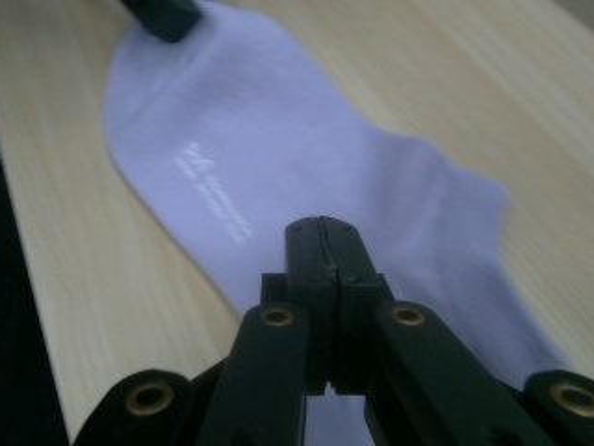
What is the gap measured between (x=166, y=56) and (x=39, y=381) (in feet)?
0.584

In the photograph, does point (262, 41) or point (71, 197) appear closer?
point (71, 197)

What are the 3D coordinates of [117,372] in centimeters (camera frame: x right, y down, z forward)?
(-5.5, 4.6, 12.1)

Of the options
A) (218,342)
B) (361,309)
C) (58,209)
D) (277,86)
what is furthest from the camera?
(277,86)

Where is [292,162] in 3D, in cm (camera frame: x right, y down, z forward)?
(-0.2, -2.3, 15.1)

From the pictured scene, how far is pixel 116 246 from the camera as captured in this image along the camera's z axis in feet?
0.456

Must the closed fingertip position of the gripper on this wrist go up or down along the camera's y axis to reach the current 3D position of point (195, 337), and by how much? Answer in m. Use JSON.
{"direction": "down", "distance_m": 0.029}

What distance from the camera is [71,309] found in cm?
13.0

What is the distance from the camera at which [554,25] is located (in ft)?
0.579

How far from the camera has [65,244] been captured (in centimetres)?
14.0

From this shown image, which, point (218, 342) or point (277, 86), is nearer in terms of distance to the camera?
point (218, 342)

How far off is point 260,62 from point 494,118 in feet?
0.314

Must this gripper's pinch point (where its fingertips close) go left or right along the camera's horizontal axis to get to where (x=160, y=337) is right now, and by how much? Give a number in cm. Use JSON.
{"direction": "left", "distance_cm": 4.7}

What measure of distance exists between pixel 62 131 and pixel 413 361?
16.4 cm

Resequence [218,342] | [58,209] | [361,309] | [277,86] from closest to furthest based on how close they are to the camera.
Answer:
[361,309] → [218,342] → [58,209] → [277,86]

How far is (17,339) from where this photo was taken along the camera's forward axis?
21.6cm

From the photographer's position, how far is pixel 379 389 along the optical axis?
65mm

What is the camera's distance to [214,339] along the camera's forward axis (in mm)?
125

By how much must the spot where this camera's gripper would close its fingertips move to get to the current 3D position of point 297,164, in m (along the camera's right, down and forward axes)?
(-0.004, -0.028, 0.038)

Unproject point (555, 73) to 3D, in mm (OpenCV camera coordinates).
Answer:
(103, -60, 165)

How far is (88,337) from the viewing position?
0.413ft

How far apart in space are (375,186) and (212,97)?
0.075 metres

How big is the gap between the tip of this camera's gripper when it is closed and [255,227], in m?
0.033

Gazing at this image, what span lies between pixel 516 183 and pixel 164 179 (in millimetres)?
127

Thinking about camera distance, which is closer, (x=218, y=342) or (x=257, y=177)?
(x=218, y=342)

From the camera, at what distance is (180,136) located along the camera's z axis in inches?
6.17
